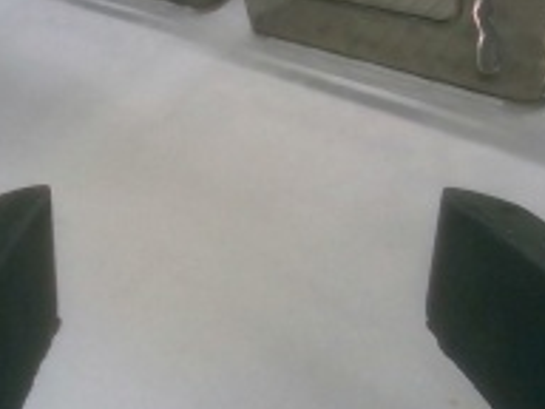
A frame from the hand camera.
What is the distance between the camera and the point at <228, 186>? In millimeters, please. ~254 millimeters.
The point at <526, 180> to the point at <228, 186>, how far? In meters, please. ~0.109 meters.
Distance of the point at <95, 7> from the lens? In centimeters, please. ~37.8 centimeters.
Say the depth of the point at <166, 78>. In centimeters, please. ~31.3 centimeters.
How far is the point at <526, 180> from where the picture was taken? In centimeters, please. ~23.1 centimeters.
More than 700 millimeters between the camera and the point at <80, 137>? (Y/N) N.
